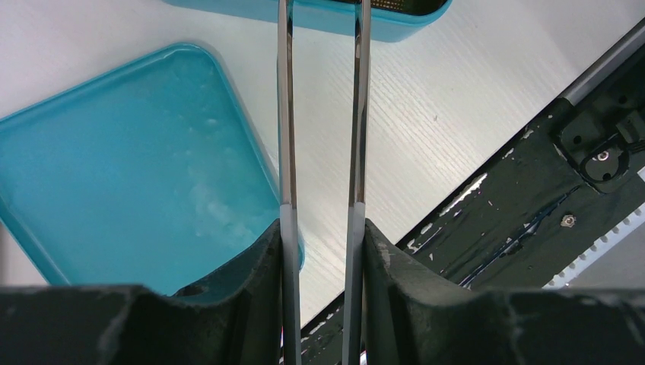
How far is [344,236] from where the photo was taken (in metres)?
0.26

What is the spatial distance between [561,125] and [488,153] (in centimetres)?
5.4

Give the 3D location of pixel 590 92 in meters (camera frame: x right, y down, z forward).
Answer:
(0.192, -0.067, 0.238)

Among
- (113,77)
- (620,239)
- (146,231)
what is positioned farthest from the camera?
(620,239)

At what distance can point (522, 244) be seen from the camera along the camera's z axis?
262 millimetres

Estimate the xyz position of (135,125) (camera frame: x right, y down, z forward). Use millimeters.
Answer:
(-134, -40, 227)

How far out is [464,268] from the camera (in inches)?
10.57

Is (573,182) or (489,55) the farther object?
(573,182)

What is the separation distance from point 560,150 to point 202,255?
0.931ft

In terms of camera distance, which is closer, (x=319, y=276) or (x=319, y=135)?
(x=319, y=135)

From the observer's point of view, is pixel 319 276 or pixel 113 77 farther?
pixel 319 276

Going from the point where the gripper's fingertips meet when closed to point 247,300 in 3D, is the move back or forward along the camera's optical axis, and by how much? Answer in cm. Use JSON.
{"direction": "back", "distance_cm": 8.0}

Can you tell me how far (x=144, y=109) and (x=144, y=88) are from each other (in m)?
0.01

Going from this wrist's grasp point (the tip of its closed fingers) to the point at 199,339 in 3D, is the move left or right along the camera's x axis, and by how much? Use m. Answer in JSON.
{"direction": "left", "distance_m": 0.018}

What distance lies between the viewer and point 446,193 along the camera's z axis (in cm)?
25.4

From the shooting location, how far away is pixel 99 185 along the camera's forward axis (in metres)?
0.23

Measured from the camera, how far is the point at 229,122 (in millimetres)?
230

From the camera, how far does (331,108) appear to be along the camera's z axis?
0.23 m

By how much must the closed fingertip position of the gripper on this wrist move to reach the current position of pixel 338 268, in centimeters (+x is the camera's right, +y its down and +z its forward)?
(1.1, 4.9, 11.5)

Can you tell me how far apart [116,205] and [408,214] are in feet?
0.72

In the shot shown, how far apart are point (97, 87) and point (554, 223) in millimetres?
352

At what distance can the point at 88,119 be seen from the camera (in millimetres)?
224

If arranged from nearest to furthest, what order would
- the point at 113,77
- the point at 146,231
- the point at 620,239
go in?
the point at 113,77 → the point at 146,231 → the point at 620,239

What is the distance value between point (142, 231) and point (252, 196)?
0.287 feet

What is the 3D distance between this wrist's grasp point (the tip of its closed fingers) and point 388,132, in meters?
0.12

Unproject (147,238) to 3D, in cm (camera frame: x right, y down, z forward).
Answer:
(-13.6, 4.1, 24.7)

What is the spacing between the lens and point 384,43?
225 millimetres
